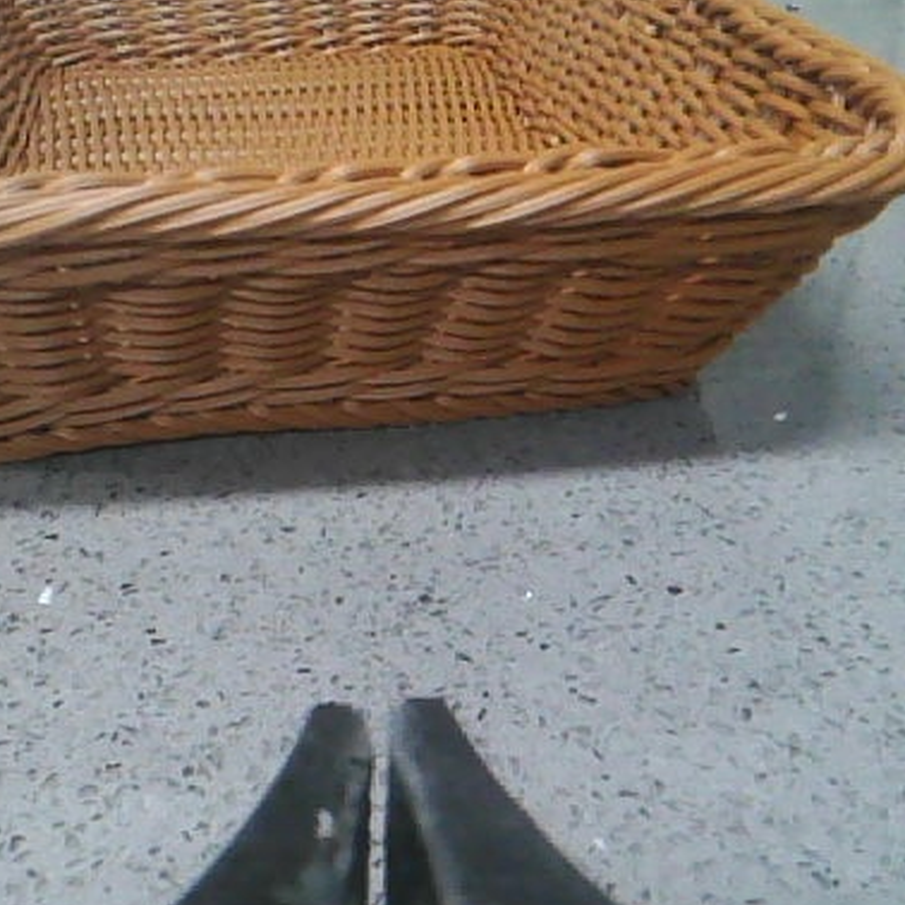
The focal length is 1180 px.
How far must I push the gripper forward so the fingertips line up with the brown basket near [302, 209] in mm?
100
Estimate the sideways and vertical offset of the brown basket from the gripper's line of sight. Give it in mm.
left: 10, up: 50
